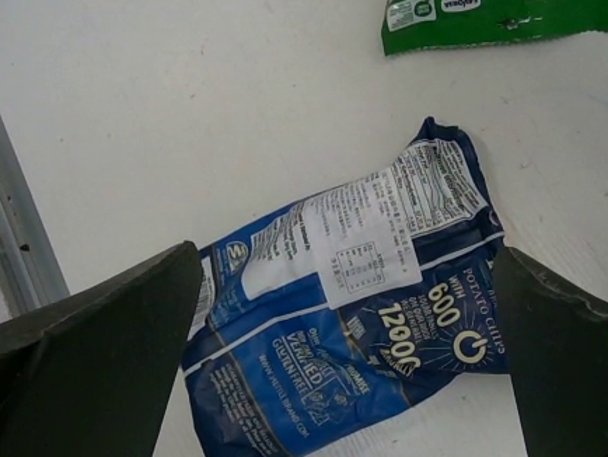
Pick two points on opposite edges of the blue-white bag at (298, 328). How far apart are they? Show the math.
Actual size ~ 18.0 cm
Edge pixels: (187, 384), (500, 228)
Size in pixels = sqrt((500 - 187)**2 + (384 - 228)**2) = 350 px
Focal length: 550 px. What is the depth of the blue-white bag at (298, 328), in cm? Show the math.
Depth = focal length * actual size / size in pixels = 550 * 18.0 / 350 = 28.3 cm
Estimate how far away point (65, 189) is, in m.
0.375
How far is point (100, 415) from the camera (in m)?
0.095
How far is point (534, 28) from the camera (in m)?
0.317
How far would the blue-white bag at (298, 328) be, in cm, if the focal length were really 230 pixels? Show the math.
Depth = focal length * actual size / size in pixels = 230 * 18.0 / 350 = 11.8 cm
